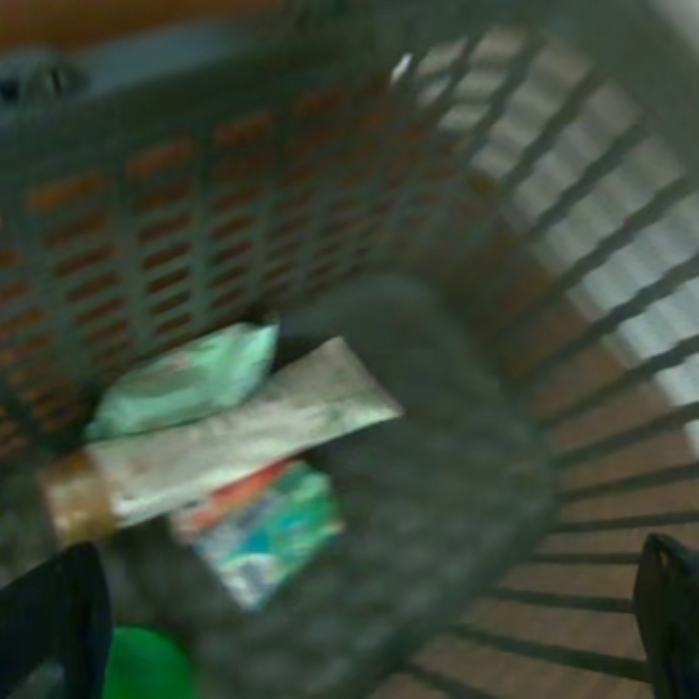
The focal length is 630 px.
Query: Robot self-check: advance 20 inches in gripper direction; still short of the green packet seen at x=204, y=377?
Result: no
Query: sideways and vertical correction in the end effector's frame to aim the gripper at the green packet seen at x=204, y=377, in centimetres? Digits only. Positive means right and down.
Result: -10.0, 10.2
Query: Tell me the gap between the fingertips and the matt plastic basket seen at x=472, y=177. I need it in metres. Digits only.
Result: 0.334
